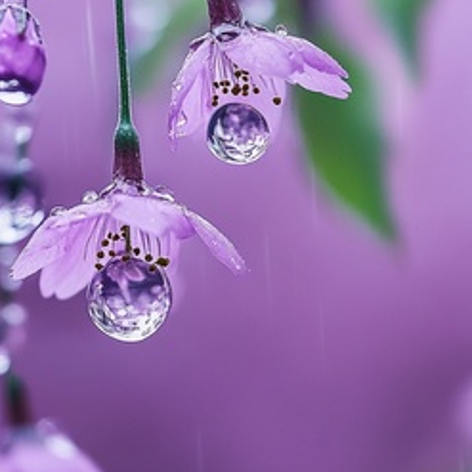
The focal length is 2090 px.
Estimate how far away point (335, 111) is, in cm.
28.8
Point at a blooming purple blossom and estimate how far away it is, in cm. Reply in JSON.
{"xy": [115, 237], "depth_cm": 21.3}
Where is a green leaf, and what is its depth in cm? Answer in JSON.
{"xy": [348, 142], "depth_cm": 28.7}
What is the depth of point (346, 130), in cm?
28.7
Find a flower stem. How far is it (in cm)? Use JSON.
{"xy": [125, 115], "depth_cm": 20.6}
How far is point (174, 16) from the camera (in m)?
0.29
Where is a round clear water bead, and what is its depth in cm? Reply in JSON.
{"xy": [128, 299], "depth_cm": 19.3}
